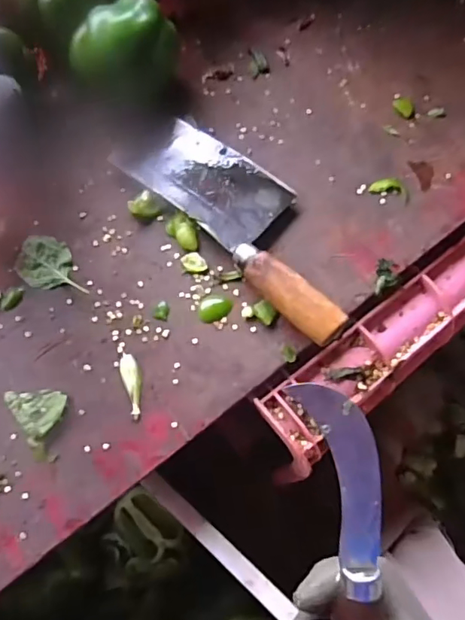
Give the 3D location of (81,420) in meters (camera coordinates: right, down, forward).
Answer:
(-0.118, 0.087, 0.382)

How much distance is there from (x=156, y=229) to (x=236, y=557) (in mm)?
283

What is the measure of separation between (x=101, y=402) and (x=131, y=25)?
0.305 meters

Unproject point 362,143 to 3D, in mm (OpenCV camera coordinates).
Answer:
(114, -148, 477)

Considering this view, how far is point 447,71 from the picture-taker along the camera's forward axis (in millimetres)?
507

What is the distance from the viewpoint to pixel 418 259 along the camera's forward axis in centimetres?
44.4

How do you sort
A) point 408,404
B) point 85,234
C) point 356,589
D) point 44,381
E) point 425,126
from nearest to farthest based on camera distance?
1. point 356,589
2. point 44,381
3. point 85,234
4. point 425,126
5. point 408,404

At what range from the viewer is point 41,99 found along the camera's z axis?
0.476 metres

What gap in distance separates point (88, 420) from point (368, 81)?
1.313ft

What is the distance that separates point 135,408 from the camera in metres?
0.383

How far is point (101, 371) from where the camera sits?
395mm

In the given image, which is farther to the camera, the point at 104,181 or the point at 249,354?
the point at 104,181

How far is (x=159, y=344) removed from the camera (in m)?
0.404

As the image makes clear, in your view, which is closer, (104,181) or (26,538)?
(26,538)

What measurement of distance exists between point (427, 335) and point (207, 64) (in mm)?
329

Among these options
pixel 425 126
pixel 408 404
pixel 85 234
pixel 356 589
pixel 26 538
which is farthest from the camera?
pixel 408 404

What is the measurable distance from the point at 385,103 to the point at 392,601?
419 mm

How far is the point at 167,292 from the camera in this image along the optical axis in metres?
0.420

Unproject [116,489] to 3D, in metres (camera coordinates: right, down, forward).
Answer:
(-0.087, 0.134, 0.366)

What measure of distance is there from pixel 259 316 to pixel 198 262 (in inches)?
2.74

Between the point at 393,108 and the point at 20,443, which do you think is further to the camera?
the point at 393,108

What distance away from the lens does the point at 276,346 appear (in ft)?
1.336

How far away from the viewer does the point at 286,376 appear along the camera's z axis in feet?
1.338
